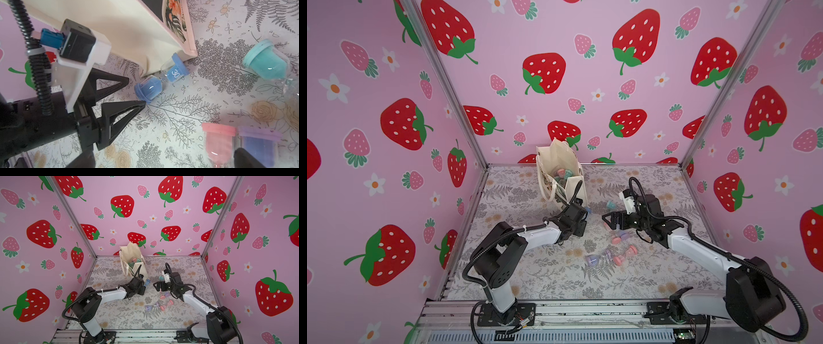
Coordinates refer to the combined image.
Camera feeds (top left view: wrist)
Q1. Teleop check — nudging the hand 3 inches forward, would it still be short of the blue hourglass located at (x=160, y=82)?
A1. Yes

Q2. Give the horizontal offset in the image from the fingertips to the blue hourglass located at (x=160, y=82). I need it in inches.
A2. 0.3 to the left

